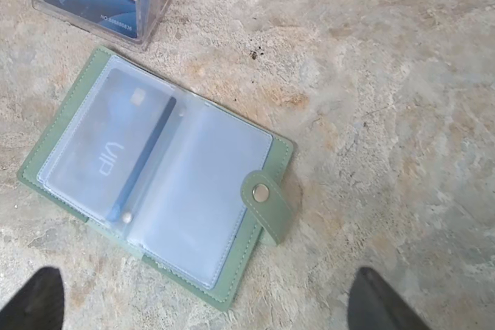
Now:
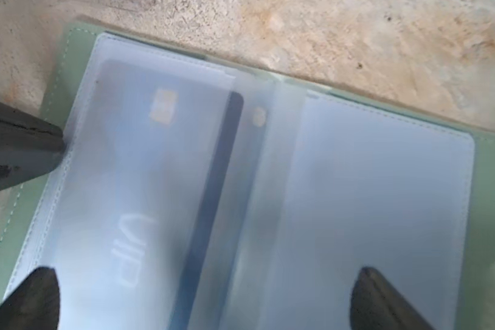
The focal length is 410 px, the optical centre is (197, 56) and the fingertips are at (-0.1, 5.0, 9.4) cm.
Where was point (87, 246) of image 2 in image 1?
[87, 153]
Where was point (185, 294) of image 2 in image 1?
[130, 182]
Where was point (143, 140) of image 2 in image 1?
[125, 110]
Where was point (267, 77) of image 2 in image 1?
[190, 94]
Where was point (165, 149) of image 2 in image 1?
[134, 116]
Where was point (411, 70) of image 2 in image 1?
[257, 106]
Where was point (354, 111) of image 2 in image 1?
[225, 116]
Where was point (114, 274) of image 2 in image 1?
[98, 168]
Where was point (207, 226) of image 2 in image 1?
[147, 153]
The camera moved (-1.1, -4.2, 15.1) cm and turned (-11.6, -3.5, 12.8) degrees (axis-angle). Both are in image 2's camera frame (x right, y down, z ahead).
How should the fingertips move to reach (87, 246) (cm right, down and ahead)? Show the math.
In image 1: (87, 153)
Lens distortion: small
With the camera's turn undone = (87, 153) rotated by (11.6, 3.5, -12.8) degrees = (130, 86)
Shift in y = 86 - 246 = -160 px
Pixels from centre = 86 - 56 = 30 px
Depth = (focal length · move down - pixels from centre · move ahead) / shift = (410 · (-4.2) - 30 · 15.1) / (-160) = (-1722 - 453) / (-160) = -2175 / (-160) = 13.6 cm
Right of the camera ≈ -3.6 cm
Down from the camera ≈ 5.8 cm
Offset = (right, down, depth) - fingertips = (-3.6, 5.8, 13.6) - (-0.1, 5.0, 9.4) = (-3.5, 0.8, 4.2) cm
Between the fingers? no
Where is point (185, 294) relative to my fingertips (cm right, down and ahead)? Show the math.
In image 1: (130, 182)
Lens distortion: small
With the camera's turn undone = (130, 182) rotated by (11.6, 3.5, -12.8) degrees = (177, 104)
Shift in y = 104 - 294 = -190 px
Pixels from centre = 104 - 56 = 48 px
Depth = (focal length · move down - pixels from centre · move ahead) / shift = (410 · (-4.2) - 48 · 15.1) / (-190) = (-1722 - 724.8) / (-190) = -2446.8 / (-190) = 12.9 cm
Right of the camera ≈ -0.4 cm
Down from the camera ≈ 7.0 cm
Offset = (right, down, depth) - fingertips = (-0.4, 7.0, 12.9) - (-0.1, 5.0, 9.4) = (-0.3, 2.0, 3.5) cm
Between the fingers? no
